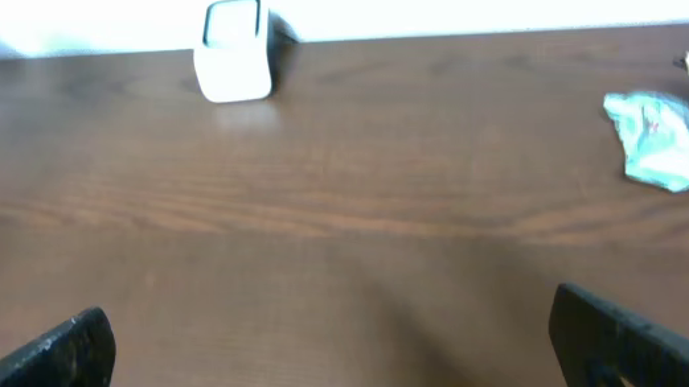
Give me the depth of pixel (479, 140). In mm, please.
440 millimetres.
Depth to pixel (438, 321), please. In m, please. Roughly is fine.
0.31 metres.
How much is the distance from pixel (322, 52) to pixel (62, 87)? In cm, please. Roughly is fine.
39 centimetres.
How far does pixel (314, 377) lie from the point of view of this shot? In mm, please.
293 millimetres.
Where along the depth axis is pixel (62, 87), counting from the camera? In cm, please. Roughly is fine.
60 centimetres.
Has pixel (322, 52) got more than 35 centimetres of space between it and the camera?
Yes.
